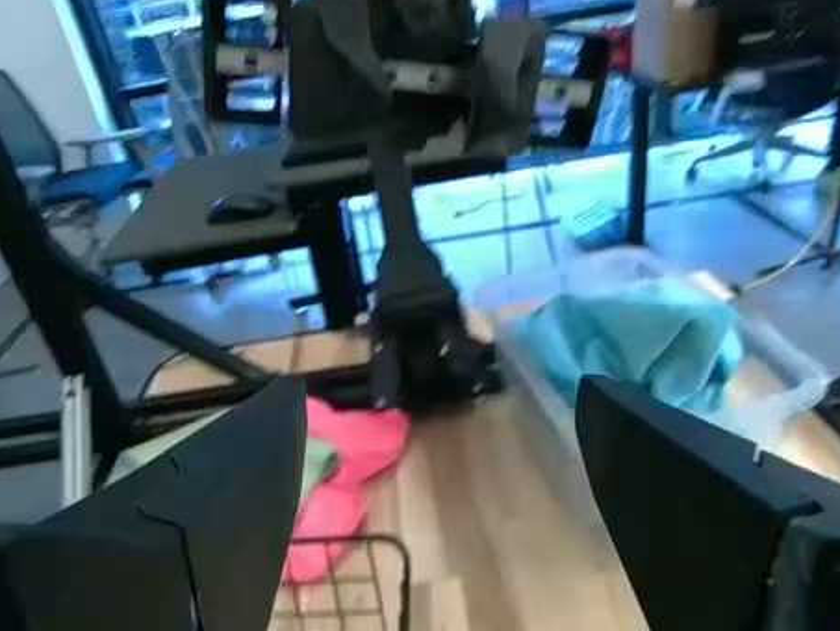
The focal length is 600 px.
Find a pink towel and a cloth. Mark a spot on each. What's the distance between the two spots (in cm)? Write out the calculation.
Pink towel: at (364, 433), depth ≈ 62.0 cm
Cloth: at (651, 336), depth ≈ 43.2 cm
Offset across the image ≈ 24.4 cm
Depth offset = 62.0 - 43.2 = 18.8 cm
Straight-line distance = √(offset across the image² + depth offset²) = √(24.4² + 18.8²) = 30.8 cm
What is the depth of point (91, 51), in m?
3.26
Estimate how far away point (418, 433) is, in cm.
64.3
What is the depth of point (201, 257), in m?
1.06
